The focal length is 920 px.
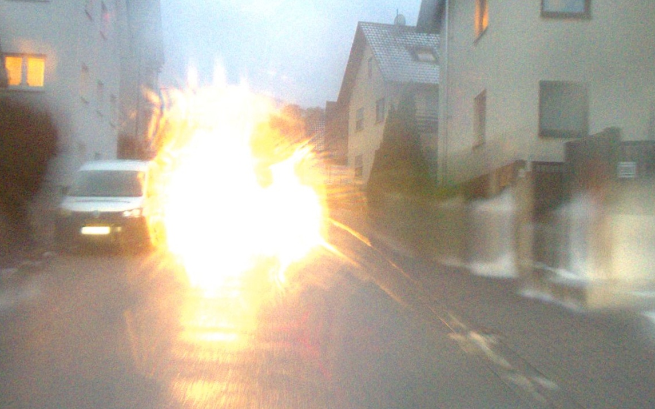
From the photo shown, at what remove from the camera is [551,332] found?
360 inches

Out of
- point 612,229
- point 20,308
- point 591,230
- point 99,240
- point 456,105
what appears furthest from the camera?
point 456,105

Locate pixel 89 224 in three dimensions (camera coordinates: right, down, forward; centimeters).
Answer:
(-454, 36, 1757)

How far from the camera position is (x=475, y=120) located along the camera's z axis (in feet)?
82.5

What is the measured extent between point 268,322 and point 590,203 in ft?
22.6

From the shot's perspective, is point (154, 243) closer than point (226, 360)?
No

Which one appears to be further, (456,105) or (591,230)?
(456,105)

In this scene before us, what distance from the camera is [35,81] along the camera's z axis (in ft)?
100

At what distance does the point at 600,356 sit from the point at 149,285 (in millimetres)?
7113

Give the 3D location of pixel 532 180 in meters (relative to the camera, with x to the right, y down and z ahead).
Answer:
(4.87, -0.55, 21.98)

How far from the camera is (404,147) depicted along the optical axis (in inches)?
1762

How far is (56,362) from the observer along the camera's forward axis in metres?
7.55

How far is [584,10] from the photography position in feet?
72.9

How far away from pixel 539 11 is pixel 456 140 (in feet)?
22.3

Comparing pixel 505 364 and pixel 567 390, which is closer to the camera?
pixel 567 390

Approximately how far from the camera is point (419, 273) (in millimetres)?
14273

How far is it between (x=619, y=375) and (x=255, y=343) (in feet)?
10.7

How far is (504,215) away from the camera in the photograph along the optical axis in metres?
20.7

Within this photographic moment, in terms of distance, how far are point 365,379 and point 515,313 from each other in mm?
3768

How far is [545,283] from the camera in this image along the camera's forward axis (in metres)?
12.8

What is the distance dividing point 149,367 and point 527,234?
12.9 metres

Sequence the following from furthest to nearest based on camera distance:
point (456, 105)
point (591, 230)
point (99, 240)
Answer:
point (456, 105) > point (99, 240) > point (591, 230)

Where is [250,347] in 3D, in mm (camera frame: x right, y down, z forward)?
(-697, 1243, 8439)
